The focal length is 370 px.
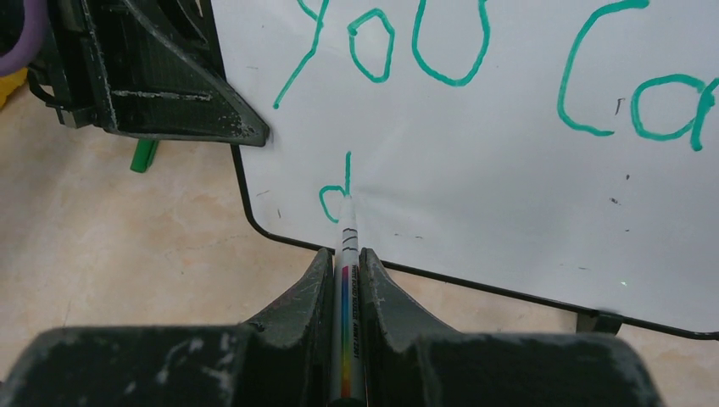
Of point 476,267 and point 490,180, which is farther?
point 476,267

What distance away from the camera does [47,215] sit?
310 millimetres

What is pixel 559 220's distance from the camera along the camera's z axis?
0.610ft

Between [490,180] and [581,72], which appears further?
[490,180]

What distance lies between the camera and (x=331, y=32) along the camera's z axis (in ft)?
0.541

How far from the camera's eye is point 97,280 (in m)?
0.288

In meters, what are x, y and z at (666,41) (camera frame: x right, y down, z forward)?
(0.110, -0.059, 0.130)

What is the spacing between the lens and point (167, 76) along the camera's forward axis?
0.188 m

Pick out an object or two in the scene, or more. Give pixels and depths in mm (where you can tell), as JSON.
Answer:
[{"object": "green marker cap", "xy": [144, 155], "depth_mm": 306}, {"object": "white marker", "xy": [348, 280]}]

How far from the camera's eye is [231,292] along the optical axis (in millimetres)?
274

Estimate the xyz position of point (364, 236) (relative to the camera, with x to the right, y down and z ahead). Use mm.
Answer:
(3, 19, 234)

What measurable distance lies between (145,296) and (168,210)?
69mm

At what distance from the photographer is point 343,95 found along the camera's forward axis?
0.181 meters

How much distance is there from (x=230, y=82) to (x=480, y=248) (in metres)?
0.167

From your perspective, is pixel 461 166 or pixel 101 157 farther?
pixel 101 157

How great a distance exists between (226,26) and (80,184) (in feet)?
0.768

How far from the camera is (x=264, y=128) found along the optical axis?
0.660 feet

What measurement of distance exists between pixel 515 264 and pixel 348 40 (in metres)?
0.151
